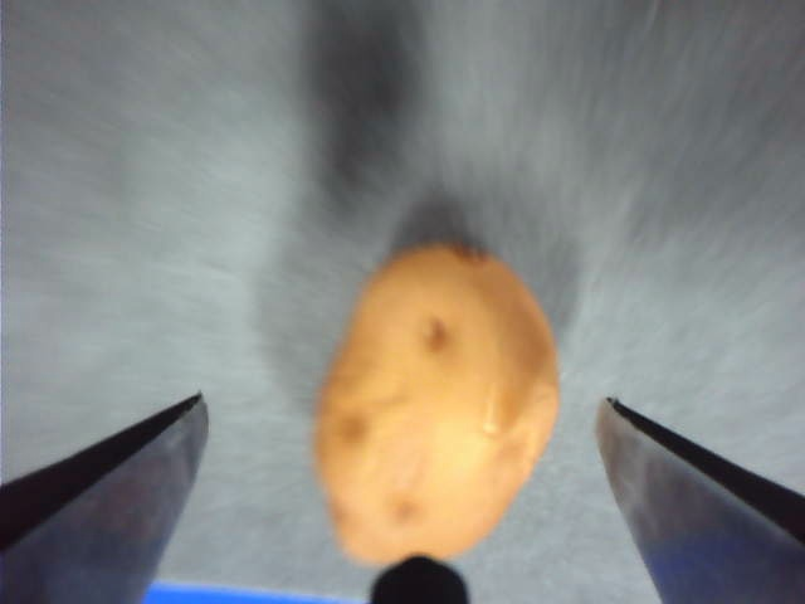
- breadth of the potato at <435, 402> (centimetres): 6.6
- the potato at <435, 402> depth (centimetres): 14.7
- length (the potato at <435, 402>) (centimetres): 9.5
